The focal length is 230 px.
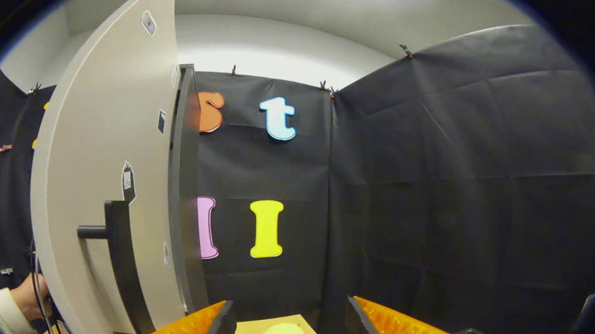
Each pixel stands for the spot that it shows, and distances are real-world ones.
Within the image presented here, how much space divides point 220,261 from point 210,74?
1.087 metres

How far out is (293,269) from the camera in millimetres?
1082

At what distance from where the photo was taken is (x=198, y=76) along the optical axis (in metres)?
1.014

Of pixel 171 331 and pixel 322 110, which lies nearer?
pixel 171 331

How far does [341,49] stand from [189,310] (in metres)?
1.995

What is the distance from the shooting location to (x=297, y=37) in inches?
56.01

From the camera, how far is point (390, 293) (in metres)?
0.705

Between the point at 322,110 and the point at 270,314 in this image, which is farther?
the point at 322,110

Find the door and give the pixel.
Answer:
(105, 174)

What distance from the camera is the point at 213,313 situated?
0.346 feet

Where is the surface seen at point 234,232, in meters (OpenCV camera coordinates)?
(-0.300, 0.345, 0.988)

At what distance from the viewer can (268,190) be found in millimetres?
1093

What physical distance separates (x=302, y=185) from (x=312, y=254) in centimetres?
42.8

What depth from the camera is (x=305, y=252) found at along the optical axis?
1123 millimetres

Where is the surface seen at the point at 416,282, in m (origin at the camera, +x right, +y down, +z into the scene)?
(0.434, 0.441, 0.617)

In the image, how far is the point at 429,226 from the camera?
642 mm

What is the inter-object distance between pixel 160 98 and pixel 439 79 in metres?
0.830

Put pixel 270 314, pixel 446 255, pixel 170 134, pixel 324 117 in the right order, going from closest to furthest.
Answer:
pixel 170 134 < pixel 446 255 < pixel 270 314 < pixel 324 117
